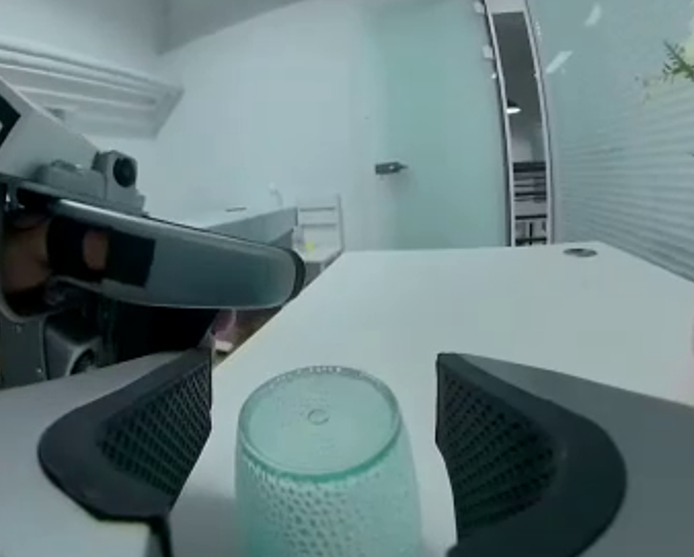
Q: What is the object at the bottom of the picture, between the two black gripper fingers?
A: An upside-down textured cup
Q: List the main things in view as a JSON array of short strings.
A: ["cup", "gripper fingers", "white table", "robot arm", "glass door", "door handle", "green plant"]
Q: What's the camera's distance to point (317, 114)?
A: about 84.2 inches
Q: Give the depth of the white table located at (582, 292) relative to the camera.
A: about 15.9 inches
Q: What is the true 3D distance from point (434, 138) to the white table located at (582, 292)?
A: about 74.1 inches
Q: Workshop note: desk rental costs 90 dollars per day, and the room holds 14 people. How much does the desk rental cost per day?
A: 90 dollars
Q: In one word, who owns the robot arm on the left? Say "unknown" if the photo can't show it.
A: Unknown
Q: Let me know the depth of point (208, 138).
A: about 96.8 inches
